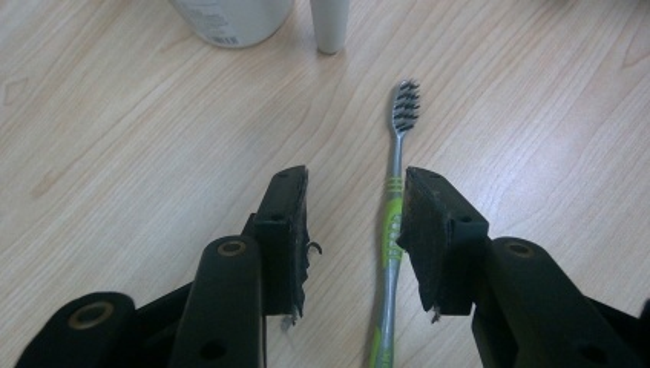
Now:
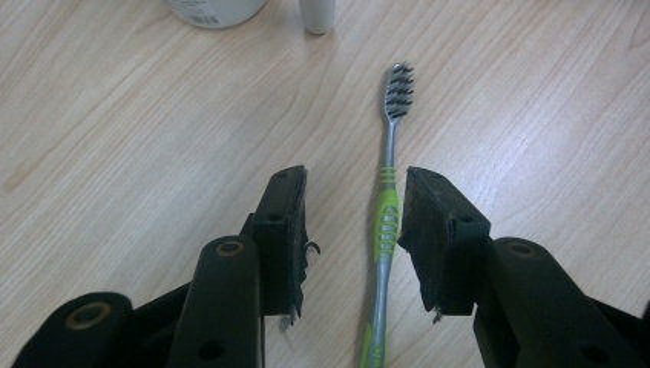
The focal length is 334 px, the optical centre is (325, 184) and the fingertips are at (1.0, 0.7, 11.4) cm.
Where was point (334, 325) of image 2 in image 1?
[344, 330]
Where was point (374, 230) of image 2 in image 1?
[383, 237]
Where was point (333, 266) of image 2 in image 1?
[342, 271]
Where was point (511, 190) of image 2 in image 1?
[513, 201]
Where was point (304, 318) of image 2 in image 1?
[307, 319]
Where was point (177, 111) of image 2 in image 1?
[196, 124]
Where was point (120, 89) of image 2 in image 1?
[143, 103]
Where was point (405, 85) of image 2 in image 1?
[411, 100]
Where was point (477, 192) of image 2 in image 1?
[481, 202]
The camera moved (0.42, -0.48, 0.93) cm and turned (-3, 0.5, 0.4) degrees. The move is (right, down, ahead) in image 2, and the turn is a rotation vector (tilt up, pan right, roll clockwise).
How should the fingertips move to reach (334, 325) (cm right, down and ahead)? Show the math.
In image 1: (344, 330)
Lens distortion: small
Corrected for the turn = (344, 330) rotated by (3, -0.5, -0.4) degrees = (342, 309)
Parallax in y = 309 − 325 = -16 px
Pixels from centre = 309 − 184 = 125 px
Depth = (focal length × move down − pixels from centre × move ahead) / parallax = (334 × (-0.48) − 125 × 0.93) / (-16) = (-160.32 − 116.25) / (-16) = -276.57 / (-16) = 17.3 cm
Right of the camera = (x − centre x) × depth / focal length = (334 − 325) × 17.3 / 334 = 0.5 cm
Down from the camera = (y − centre y) × depth / focal length = (325 − 184) × 17.3 / 334 = 7.3 cm
From the fingertips = (right, down, depth) − fingertips = (0.5, 7.3, 17.3) − (1.0, 0.7, 11.4) = (-0.5, 6.6, 5.9) cm
Between the fingers? no
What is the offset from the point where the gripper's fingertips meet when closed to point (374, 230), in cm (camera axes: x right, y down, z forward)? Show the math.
In image 1: (383, 237)
Lens distortion: small
Corrected for the turn = (383, 237) rotated by (3, -0.5, -0.4) degrees = (380, 219)
Parallax in y = 219 − 230 = -11 px
Pixels from centre = 219 − 184 = 35 px
Depth = (focal length × move down − pixels from centre × move ahead) / parallax = (334 × (-0.48) − 35 × 0.93) / (-11) = (-160.32 − 32.55) / (-11) = -192.87 / (-11) = 17.5 cm
Right of the camera = (x − centre x) × depth / focal length = (374 − 325) × 17.5 / 334 = 2.6 cm
Down from the camera = (y − centre y) × depth / focal length = (230 − 184) × 17.5 / 334 = 2.4 cm
From the fingertips = (right, down, depth) − fingertips = (2.6, 2.4, 17.5) − (1.0, 0.7, 11.4) = (1.6, 1.7, 6.1) cm
Between the fingers? no
